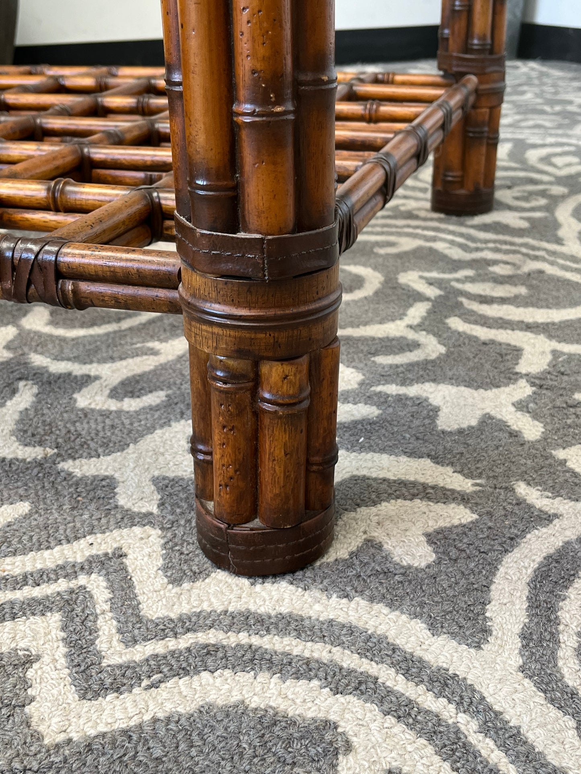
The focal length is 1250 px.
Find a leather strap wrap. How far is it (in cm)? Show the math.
Pixel: (256, 252)
Opposite edges: (177, 250), (338, 253)
Size in pixels = √((338 - 177)² + (253 - 250)²) = 161 px
Physical size ≈ 9.5 cm
Depth = focal length · physical size / size in pixels = 1250 · 9.5 / 161 = 73.8 cm
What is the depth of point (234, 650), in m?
0.750
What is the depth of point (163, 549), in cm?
79.5
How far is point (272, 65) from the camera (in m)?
0.713
